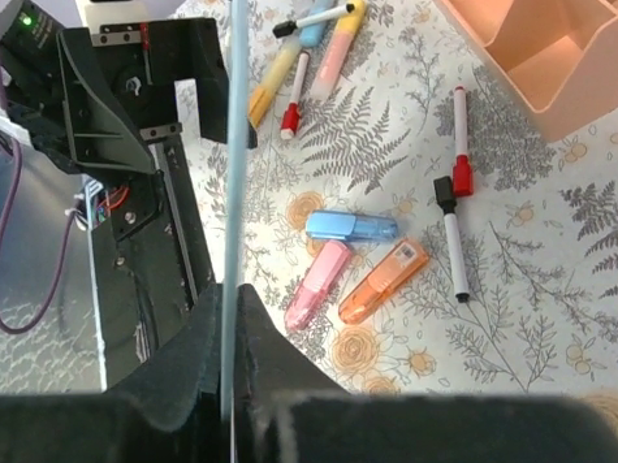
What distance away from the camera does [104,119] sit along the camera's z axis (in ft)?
1.277

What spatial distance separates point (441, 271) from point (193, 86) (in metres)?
0.434

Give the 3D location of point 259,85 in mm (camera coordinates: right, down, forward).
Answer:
(-57, -165, 630)

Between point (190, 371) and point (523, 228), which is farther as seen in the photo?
point (523, 228)

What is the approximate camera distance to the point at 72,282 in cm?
67.5

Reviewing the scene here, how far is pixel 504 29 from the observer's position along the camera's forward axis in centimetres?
45.6

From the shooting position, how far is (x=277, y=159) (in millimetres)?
589

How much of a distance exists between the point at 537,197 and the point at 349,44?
0.859ft

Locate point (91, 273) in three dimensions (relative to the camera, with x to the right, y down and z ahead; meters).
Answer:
(-0.267, 0.052, 0.661)

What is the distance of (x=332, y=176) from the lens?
54.4cm

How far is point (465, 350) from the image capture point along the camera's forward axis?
1.368 feet

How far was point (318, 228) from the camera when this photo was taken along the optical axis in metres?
0.509

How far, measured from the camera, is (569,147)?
44.3 centimetres

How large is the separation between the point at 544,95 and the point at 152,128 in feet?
1.038

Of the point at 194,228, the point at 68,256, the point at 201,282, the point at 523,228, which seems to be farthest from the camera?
the point at 68,256

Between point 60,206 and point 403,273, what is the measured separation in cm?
53.4

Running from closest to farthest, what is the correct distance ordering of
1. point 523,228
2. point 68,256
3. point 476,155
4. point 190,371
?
point 190,371, point 523,228, point 476,155, point 68,256

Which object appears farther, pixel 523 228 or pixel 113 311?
pixel 113 311

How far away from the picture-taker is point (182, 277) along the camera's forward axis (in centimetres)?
58.4

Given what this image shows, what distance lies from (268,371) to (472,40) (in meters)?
0.461

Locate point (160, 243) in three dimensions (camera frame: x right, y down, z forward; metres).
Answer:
(-0.169, 0.014, 0.621)

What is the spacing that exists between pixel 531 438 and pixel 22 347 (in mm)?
751

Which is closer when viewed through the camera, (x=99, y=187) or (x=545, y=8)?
(x=545, y=8)
